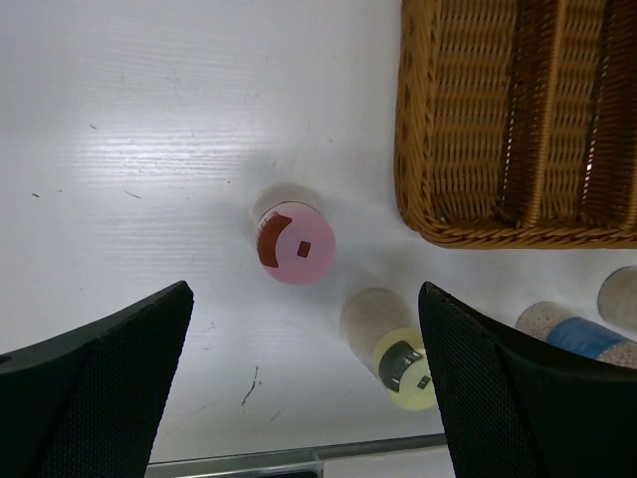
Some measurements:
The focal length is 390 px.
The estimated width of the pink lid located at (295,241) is 4.6 centimetres.
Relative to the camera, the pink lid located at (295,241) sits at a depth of 23.0 centimetres.
